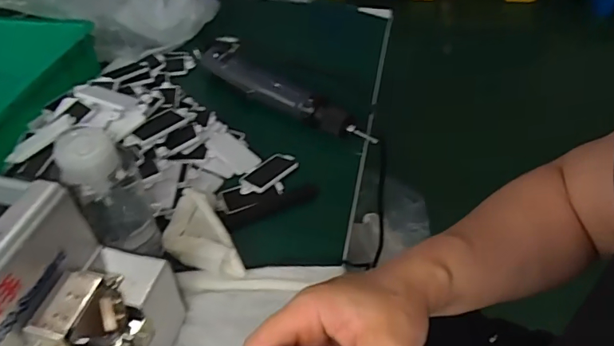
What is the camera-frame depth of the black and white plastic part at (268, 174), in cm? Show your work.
Edges: (240, 193), (293, 156)
True size parallel to the image plane ~ 6.9 cm
Apparent size = sqrt((293 - 240)**2 + (193 - 156)**2) = 65 px
Focal length ~ 470 px
Distance from the camera = focal length * true size / apparent size = 470 * 6.9 / 65 = 49.9 cm
